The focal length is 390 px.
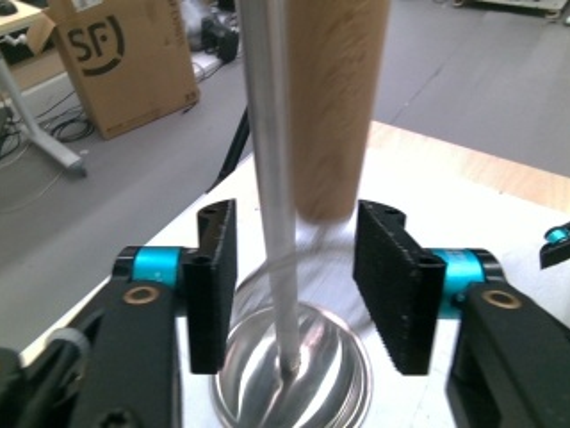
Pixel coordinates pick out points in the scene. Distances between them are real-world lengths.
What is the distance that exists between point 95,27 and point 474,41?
215.7 cm

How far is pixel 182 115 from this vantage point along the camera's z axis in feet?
6.139

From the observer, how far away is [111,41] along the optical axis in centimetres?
150.4

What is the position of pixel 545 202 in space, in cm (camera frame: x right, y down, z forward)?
(34.4, -1.5, 53.2)

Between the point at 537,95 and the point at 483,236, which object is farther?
the point at 537,95

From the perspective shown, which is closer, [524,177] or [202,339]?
[202,339]

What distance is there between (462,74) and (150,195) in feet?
5.772

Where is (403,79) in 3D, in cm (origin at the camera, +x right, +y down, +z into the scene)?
(62.9, -72.0, 210.9)

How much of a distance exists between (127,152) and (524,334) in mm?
1777

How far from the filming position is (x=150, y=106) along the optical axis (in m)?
1.778

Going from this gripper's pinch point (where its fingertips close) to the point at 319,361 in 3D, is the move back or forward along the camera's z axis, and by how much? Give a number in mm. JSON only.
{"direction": "forward", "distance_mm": 246}

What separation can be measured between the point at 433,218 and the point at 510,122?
5.269 feet

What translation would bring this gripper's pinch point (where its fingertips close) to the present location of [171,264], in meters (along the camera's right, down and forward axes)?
(-0.026, 0.003, -0.035)

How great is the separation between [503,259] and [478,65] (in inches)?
83.56

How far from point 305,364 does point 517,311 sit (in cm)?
31.3

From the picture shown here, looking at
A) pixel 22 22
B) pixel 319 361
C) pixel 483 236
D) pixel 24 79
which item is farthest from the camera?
pixel 24 79

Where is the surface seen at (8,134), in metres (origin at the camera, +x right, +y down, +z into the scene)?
(-1.308, -0.375, 1.730)

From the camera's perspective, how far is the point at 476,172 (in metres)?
0.582

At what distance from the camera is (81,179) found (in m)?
1.527

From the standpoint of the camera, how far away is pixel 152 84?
5.664 feet

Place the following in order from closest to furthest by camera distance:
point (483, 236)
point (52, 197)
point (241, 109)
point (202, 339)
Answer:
point (202, 339)
point (483, 236)
point (52, 197)
point (241, 109)

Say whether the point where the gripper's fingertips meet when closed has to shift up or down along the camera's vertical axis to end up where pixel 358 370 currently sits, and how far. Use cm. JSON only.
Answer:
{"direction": "down", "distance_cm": 13.5}

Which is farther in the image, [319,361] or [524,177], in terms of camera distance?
[524,177]

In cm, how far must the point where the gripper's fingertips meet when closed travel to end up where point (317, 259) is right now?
34.2

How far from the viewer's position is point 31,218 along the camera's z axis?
1.372m

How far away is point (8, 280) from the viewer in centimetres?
118.0

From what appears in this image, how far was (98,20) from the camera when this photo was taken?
1.433 meters
